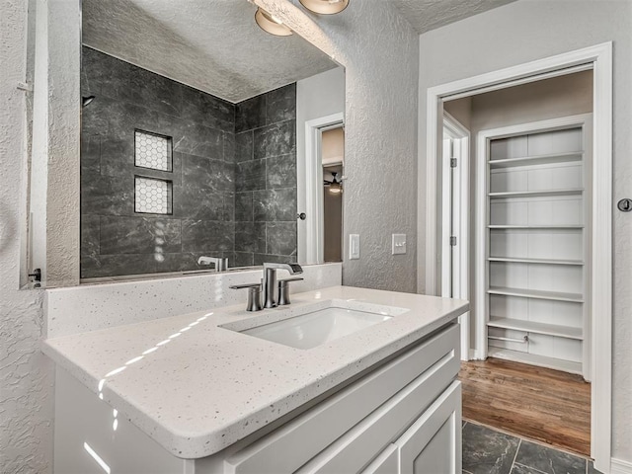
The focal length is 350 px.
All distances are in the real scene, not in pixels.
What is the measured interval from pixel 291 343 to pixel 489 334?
2781 millimetres

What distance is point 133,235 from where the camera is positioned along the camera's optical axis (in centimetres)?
94

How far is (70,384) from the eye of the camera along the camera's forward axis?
2.38 feet

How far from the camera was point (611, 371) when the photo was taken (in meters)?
1.65

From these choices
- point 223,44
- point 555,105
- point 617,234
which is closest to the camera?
point 223,44

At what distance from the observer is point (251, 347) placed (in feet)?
2.42

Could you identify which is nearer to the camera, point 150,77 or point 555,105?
point 150,77

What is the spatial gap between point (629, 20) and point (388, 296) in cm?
170

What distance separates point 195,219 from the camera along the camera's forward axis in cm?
108

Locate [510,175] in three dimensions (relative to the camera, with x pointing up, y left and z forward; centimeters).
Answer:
(57, -178, 324)

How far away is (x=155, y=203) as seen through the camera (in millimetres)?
980

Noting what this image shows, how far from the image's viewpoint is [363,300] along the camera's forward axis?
124 cm

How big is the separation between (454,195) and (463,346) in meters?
1.32

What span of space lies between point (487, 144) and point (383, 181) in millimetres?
1705

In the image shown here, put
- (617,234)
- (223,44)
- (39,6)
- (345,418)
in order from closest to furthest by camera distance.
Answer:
(345,418) < (39,6) < (223,44) < (617,234)

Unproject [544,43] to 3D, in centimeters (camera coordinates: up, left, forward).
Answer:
(101, -119, 184)

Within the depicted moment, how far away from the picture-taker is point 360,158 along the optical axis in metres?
1.77

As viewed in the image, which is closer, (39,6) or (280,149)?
(39,6)

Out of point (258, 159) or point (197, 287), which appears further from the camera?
point (258, 159)

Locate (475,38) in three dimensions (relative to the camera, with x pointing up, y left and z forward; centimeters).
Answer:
(116, -93, 206)

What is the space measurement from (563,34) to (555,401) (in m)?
2.24

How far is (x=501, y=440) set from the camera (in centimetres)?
194

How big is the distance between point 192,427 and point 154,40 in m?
1.02
